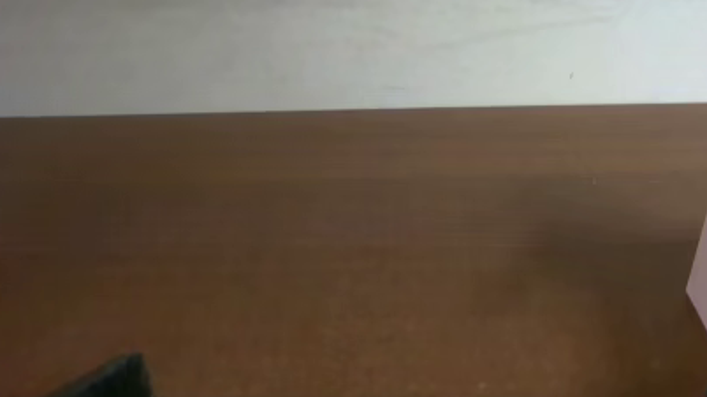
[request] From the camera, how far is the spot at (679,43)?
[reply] 53.8 cm
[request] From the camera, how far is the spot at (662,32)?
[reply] 53.5 cm
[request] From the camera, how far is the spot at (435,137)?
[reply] 54.5 cm
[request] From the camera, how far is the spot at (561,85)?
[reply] 58.0 cm
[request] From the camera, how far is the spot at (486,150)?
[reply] 51.4 cm
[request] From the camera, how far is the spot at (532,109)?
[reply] 58.1 cm
